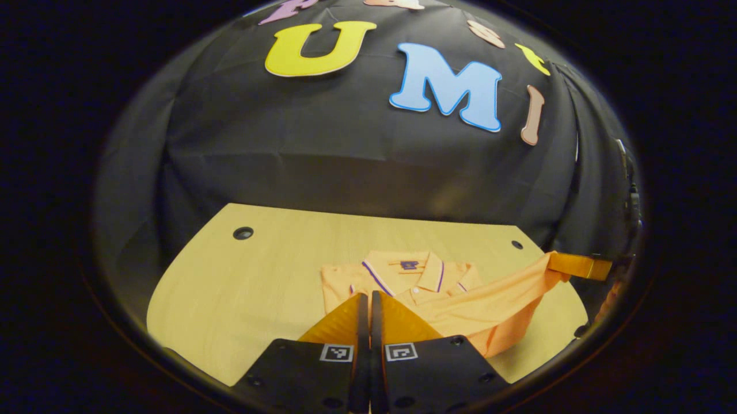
**For this photo, is the lifted orange polo shirt seen at <460, 308> or point <411, 208> closer to the camera?**
the lifted orange polo shirt seen at <460, 308>

**In this image, is the light wooden table seen at <230, 287> over 60 cm away from the camera? (yes/no)**
no

**Depth reading at point <323, 117>?**
approximately 44.1 cm

**dist point <293, 154> to point <235, 313>?**
approximately 48.1 cm

